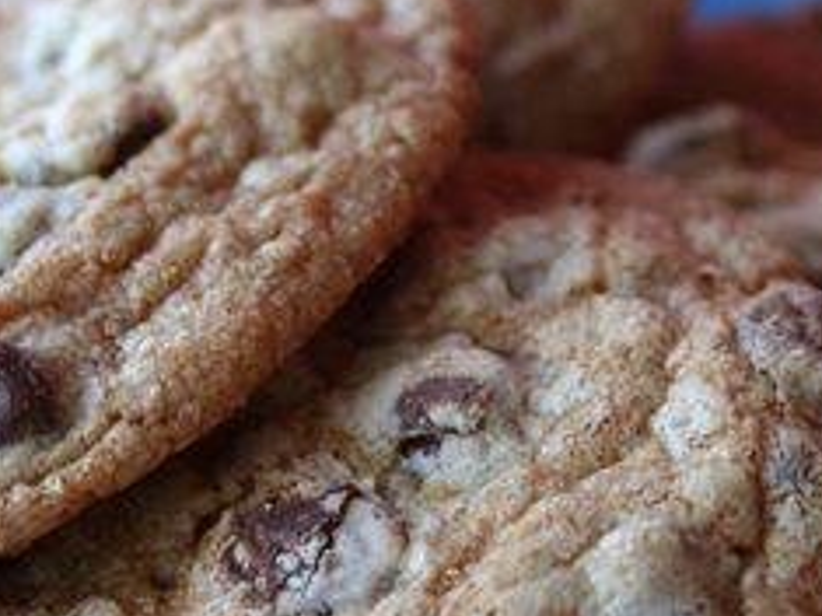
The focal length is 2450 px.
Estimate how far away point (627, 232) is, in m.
0.18
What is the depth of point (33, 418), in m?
0.16
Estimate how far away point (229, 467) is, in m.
0.17
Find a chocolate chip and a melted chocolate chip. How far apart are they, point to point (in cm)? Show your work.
Chocolate chip: at (316, 551), depth ≈ 16.1 cm
Melted chocolate chip: at (285, 540), depth ≈ 16.2 cm
Difference in the image plane ≈ 0.2 cm
Depth difference = 16.2 - 16.1 = 0.1 cm
Distance = √(difference in the image plane² + depth difference²) = √(0.2² + 0.1²) = 0.2 cm
